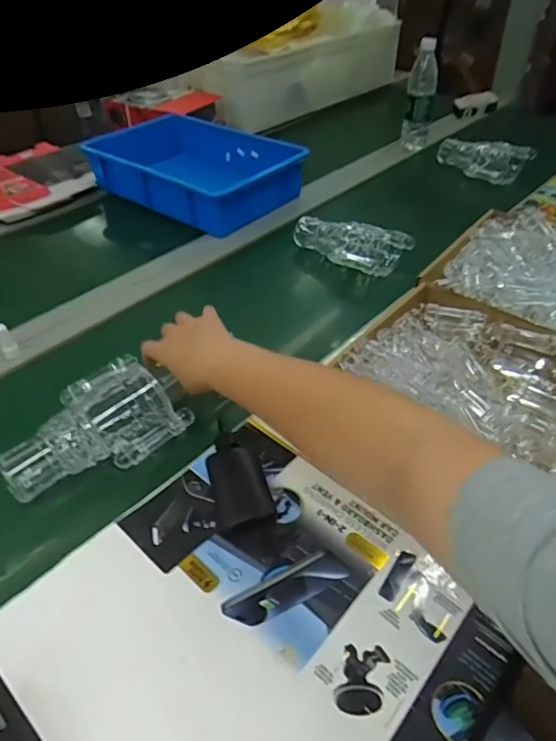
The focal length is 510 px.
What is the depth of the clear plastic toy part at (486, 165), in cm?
113.2
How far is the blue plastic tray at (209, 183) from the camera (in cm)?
105.4
